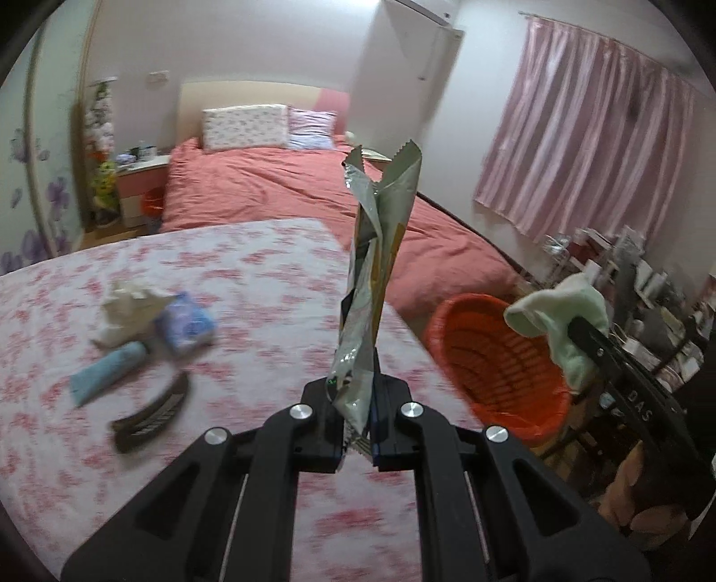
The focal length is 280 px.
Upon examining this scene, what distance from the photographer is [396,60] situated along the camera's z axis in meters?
2.058

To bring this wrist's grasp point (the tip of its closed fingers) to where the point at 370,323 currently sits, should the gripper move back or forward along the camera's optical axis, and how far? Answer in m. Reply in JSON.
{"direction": "back", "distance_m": 0.047}

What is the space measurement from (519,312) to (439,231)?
1200mm

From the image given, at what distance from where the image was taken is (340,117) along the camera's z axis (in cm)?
216.4

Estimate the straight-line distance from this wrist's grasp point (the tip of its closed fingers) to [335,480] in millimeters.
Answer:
145

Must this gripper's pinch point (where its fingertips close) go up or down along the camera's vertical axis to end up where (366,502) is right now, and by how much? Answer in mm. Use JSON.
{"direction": "down", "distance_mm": 145}

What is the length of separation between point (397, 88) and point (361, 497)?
3.175m

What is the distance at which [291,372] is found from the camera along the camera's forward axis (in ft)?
0.888

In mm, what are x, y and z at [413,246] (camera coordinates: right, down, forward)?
(230, -188, 1098)

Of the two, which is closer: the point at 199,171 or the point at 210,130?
the point at 199,171

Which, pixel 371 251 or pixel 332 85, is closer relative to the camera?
pixel 371 251

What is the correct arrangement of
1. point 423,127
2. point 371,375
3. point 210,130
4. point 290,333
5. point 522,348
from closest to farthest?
1. point 371,375
2. point 290,333
3. point 522,348
4. point 210,130
5. point 423,127

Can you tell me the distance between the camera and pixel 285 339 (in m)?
0.300

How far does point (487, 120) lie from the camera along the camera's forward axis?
218.0 cm

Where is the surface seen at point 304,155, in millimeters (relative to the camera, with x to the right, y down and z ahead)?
(-387, -1013, 1837)

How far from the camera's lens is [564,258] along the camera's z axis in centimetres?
161.5

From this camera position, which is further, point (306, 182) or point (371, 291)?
point (306, 182)

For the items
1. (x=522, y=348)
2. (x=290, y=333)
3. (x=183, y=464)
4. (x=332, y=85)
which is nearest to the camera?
(x=183, y=464)

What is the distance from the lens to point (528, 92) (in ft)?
5.419

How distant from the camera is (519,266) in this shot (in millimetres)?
2333

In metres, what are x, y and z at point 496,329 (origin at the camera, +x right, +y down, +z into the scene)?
(0.276, 0.073, 0.493)

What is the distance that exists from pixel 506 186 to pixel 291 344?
264.9 centimetres

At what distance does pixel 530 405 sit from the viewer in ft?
1.333

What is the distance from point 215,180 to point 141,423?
138.2cm

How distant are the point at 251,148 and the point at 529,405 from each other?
213.6 cm

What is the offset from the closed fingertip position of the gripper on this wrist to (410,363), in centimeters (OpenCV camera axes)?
(6.4, 5.0, 18.6)

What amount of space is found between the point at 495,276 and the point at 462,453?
1.254m
